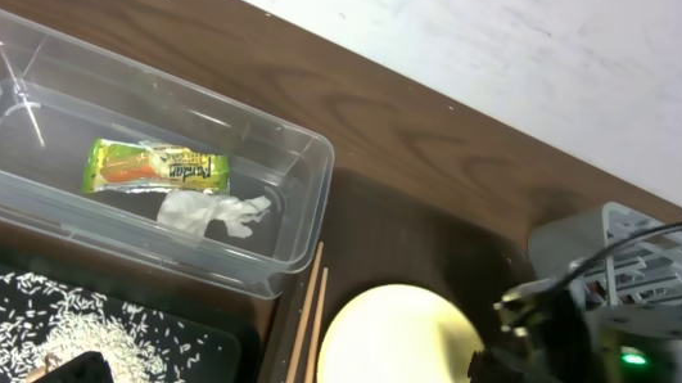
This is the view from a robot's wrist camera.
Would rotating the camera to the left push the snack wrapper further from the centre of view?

no

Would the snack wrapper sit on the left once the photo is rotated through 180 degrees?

no

